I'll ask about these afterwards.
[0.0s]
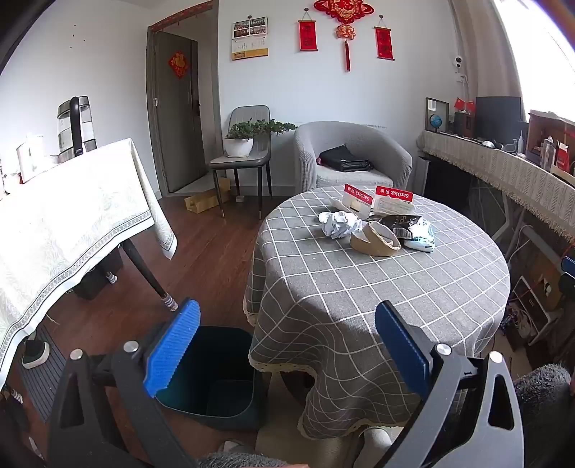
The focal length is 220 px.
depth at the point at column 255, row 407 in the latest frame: 35.0 cm
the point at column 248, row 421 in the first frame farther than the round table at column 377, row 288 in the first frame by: 8.7 cm
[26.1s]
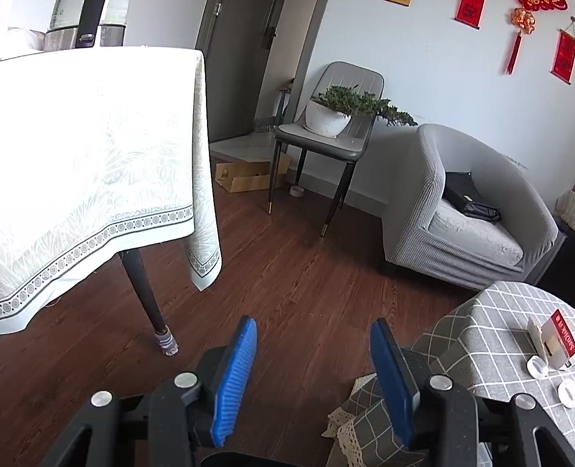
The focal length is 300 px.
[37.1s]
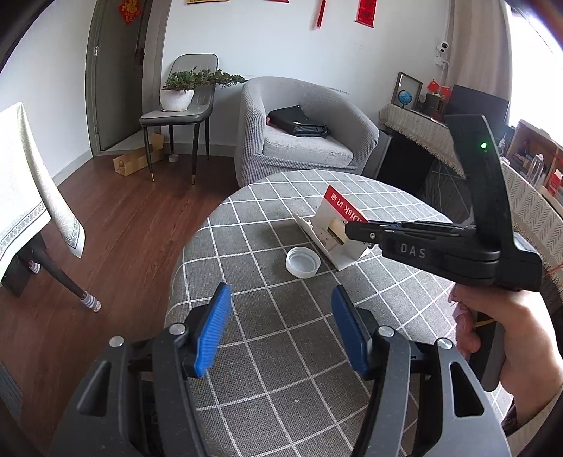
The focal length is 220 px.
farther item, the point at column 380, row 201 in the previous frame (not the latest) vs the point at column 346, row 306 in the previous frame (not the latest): the point at column 380, row 201 in the previous frame (not the latest)
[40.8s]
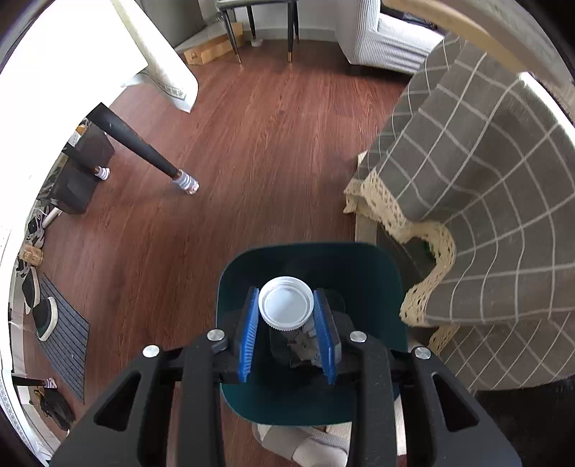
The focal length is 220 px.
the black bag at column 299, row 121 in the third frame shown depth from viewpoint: 112.7 cm
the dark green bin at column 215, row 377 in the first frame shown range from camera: 58.5 cm
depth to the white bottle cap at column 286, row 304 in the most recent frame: 12.2 cm
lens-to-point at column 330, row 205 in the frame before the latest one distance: 23.0 cm
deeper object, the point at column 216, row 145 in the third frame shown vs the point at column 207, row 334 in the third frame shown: the point at column 216, row 145 in the third frame shown
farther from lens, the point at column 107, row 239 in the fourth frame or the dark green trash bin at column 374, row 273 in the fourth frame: the point at column 107, row 239 in the fourth frame
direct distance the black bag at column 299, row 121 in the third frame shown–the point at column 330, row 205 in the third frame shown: 108.7 cm
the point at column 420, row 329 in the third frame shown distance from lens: 15.8 cm
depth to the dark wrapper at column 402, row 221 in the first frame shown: 32.6 cm
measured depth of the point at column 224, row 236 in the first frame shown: 140.5 cm
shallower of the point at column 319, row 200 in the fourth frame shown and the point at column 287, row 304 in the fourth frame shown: the point at column 287, row 304 in the fourth frame shown
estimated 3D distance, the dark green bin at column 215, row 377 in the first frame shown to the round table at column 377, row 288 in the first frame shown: 61.5 cm
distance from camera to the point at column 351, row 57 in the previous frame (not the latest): 109.5 cm
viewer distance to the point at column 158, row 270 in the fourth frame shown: 56.0 cm
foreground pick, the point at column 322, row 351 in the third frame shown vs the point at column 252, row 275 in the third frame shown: the point at column 322, row 351 in the third frame shown
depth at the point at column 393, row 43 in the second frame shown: 133.7 cm
